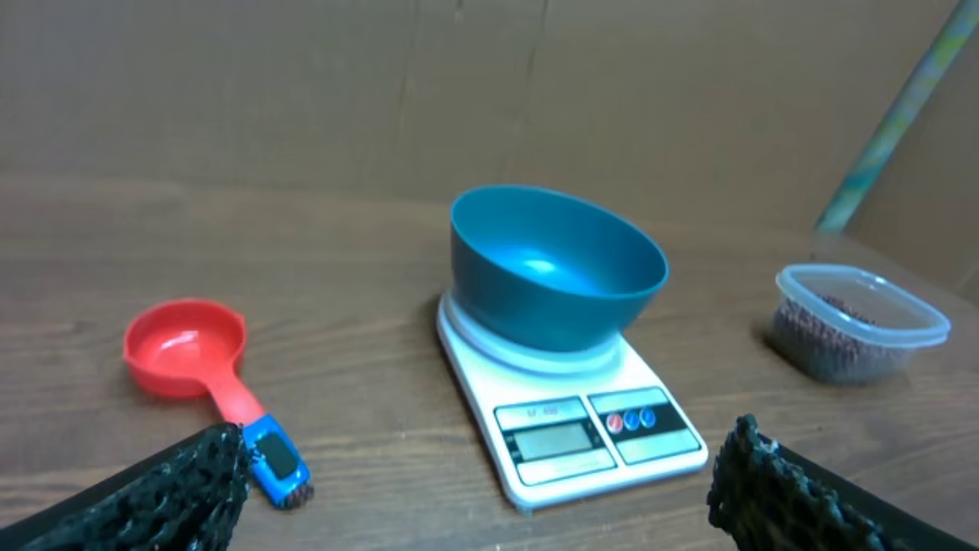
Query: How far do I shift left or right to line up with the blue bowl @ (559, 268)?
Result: Right by 6.1 centimeters
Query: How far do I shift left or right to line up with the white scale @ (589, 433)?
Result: Right by 6.5 centimeters
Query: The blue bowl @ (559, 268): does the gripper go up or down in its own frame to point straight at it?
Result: Down
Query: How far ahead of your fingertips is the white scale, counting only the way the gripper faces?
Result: 17.5 centimeters
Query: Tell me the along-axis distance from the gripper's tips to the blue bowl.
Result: 33.7 centimeters
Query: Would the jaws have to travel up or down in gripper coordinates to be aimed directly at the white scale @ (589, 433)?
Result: Down
